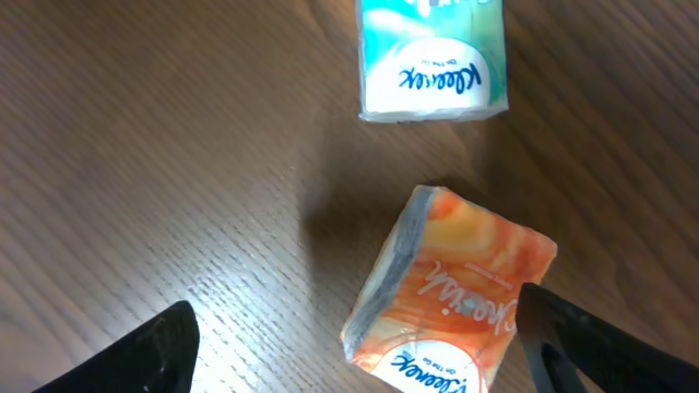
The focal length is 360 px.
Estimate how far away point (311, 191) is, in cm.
15.2
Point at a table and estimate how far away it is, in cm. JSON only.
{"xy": [165, 164], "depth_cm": 15.2}
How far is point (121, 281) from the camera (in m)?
0.152
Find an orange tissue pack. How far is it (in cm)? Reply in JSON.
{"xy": [453, 288], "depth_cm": 11.9}
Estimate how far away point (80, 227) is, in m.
0.152
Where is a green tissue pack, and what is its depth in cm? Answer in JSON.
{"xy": [431, 55], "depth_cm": 12.3}
